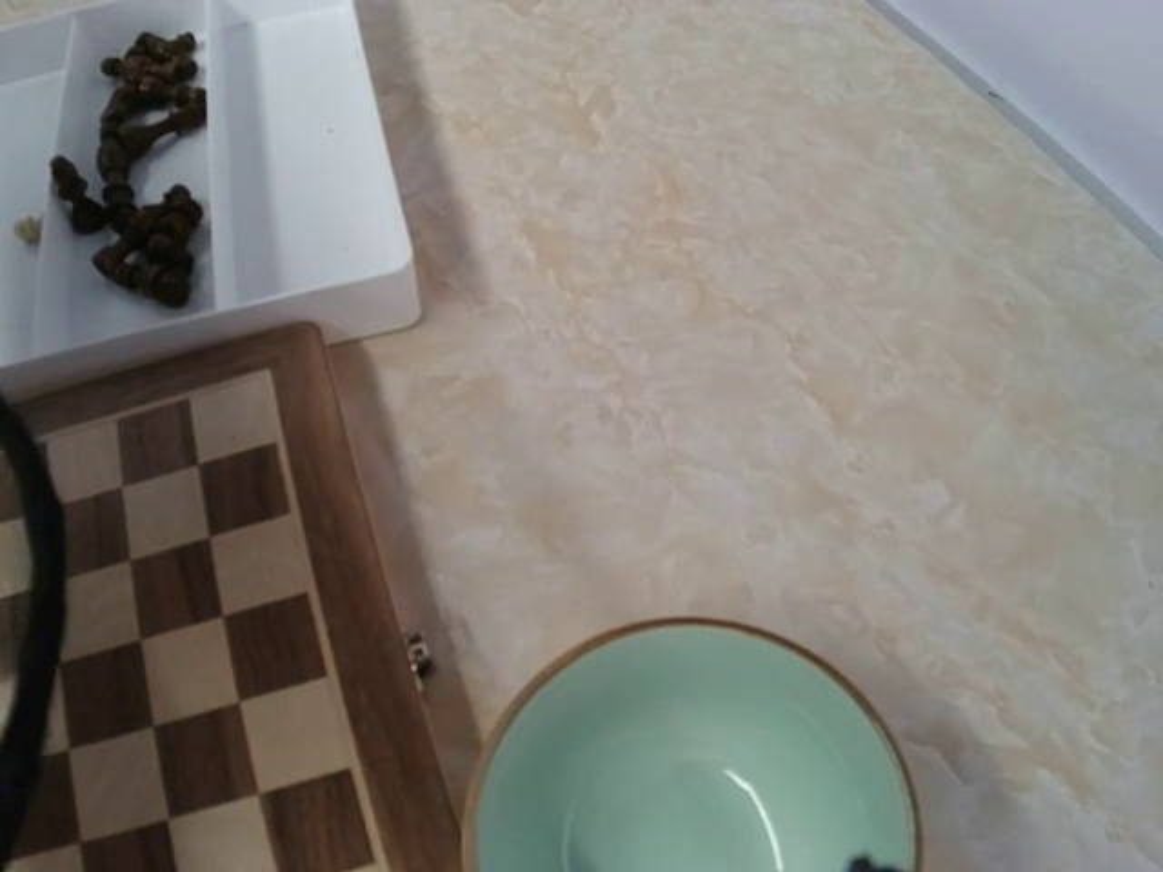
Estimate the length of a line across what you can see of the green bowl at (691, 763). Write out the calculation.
Physical span ≈ 11.1 cm
Edges: (487, 744), (896, 744)
Span in pixels = 896 − 487 = 409 px
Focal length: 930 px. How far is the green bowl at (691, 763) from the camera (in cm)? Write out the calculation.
Depth = focal length × physical span / span in pixels = 930 × 11.1 / 409 = 25.2 cm
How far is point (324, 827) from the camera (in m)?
0.260
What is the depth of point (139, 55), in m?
0.477
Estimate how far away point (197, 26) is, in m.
0.502
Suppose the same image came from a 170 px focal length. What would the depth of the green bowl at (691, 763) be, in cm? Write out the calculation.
Depth = focal length × physical span / span in pixels = 170 × 11.1 / 409 = 4.6 cm
